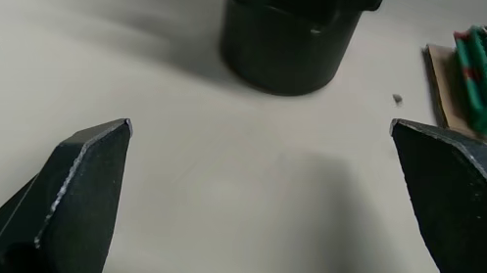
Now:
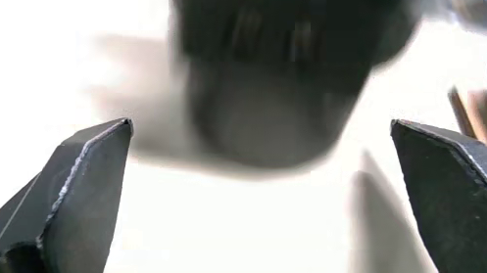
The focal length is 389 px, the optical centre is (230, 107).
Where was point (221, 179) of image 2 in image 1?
[242, 92]
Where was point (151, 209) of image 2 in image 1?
[191, 104]
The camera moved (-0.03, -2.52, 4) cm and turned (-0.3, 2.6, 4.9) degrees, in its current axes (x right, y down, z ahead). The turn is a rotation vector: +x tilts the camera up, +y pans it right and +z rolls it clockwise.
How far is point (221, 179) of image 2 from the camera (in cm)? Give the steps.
Same point in image 1: (242, 92)
Lens distortion: small
Without the rotation = (242, 92) rotated by (0.3, -2.6, -4.9) degrees = (223, 90)
Shift in y = 90 - 179 = -89 px
Pixels from centre = 90 - 107 = -17 px
Depth = (focal length * move down - pixels from centre * move ahead) / shift = (389 * (-2.52) - (-17) * 4) / (-89) = (-980.28 - (-68)) / (-89) = -912.28 / (-89) = 10.3 cm
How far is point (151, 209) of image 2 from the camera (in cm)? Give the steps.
Same point in image 1: (191, 104)
Lens distortion: small
Without the rotation = (191, 104) rotated by (0.3, -2.6, -4.9) degrees = (173, 106)
Shift in y = 106 - 209 = -103 px
Pixels from centre = 106 - 107 = -1 px
Depth = (focal length * move down - pixels from centre * move ahead) / shift = (389 * (-2.52) - (-1) * 4) / (-103) = (-980.28 - (-4)) / (-103) = -976.28 / (-103) = 9.5 cm
